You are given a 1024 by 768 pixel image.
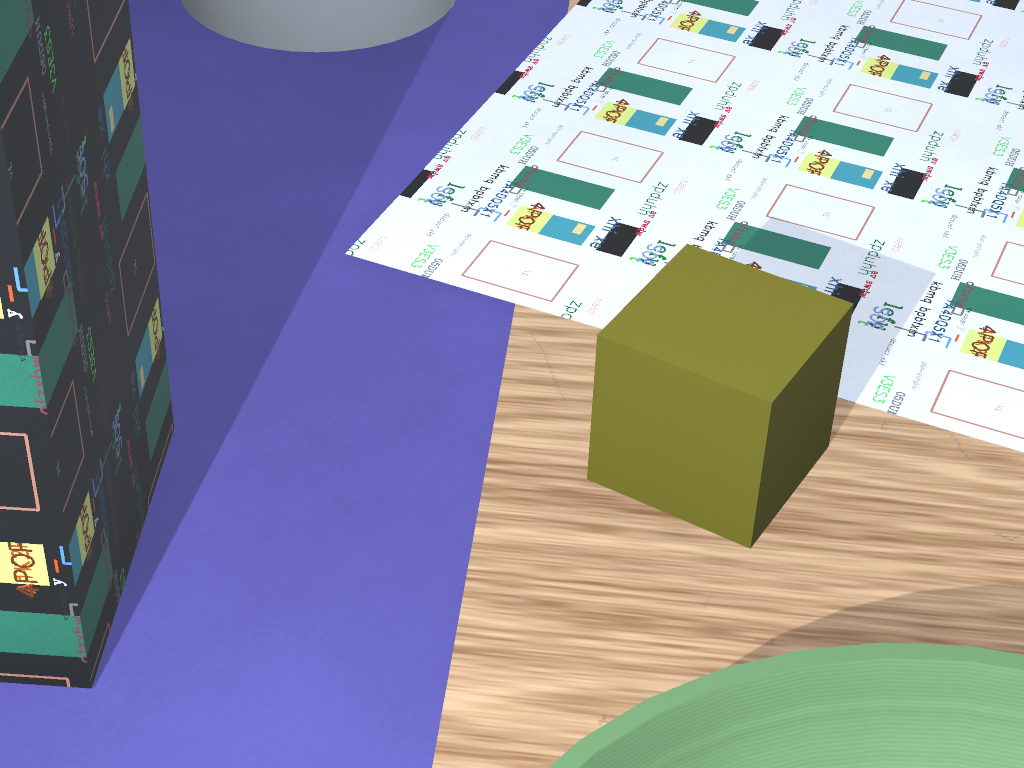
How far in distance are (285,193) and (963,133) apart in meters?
0.16

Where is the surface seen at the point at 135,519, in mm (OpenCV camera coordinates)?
(-67, 24, 339)

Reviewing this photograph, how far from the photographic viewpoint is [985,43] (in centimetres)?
49.3

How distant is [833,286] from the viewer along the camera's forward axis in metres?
0.41

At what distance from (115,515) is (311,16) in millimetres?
191

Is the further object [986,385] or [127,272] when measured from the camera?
[986,385]

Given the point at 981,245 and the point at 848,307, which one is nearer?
the point at 848,307

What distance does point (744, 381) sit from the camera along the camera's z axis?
0.33 meters

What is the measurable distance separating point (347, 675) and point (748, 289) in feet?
0.33

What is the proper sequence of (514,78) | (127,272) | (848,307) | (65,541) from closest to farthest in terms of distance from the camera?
1. (65,541)
2. (127,272)
3. (848,307)
4. (514,78)

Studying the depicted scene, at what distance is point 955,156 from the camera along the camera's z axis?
0.45 meters

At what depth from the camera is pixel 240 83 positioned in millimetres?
470

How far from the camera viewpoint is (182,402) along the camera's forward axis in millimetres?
374

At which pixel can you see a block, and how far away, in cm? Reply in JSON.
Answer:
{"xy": [716, 392], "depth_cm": 32.8}

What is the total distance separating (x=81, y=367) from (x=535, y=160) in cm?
17.2

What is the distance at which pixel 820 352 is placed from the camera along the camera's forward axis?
0.34m

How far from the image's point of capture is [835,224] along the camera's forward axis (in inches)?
16.77

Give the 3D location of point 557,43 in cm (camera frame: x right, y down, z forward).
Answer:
(1.2, -8.7, 48.7)
